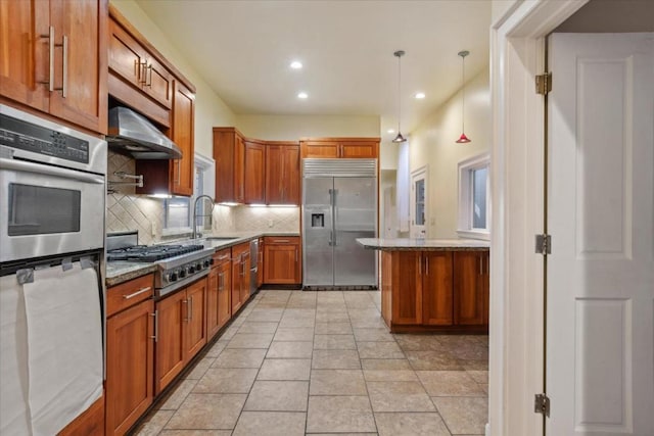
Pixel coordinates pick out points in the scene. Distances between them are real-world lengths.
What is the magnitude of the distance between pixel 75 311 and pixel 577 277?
6.98 ft

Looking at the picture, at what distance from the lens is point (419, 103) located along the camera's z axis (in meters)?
5.46

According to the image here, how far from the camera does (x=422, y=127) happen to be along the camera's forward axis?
6.57 m

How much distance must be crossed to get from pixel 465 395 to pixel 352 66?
3624 mm

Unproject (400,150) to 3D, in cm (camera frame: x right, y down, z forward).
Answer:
(188, -173, 848)

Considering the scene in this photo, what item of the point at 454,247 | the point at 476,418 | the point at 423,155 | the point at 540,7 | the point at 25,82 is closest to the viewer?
the point at 25,82

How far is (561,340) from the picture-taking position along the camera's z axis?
59.0 inches

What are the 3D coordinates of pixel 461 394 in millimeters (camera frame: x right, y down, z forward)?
(912, 1199, 2236)

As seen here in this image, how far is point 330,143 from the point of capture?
212 inches

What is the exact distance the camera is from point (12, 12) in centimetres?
107

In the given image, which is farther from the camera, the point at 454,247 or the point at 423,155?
the point at 423,155

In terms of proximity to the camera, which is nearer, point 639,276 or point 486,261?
point 639,276

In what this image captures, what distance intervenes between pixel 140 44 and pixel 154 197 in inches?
55.4

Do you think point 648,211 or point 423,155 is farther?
point 423,155

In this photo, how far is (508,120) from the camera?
153 cm

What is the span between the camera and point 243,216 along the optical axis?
5805mm

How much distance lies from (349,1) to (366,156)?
2740mm

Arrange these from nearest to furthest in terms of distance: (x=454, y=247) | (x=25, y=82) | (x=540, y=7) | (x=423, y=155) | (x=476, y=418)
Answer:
(x=25, y=82) → (x=540, y=7) → (x=476, y=418) → (x=454, y=247) → (x=423, y=155)

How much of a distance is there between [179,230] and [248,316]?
1.31 m

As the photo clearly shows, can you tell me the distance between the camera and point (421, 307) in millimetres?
3406

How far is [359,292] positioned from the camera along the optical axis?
5.24m

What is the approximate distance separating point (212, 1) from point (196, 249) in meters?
2.13

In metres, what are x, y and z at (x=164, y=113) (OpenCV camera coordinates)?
(-1.31, -0.84, 2.65)
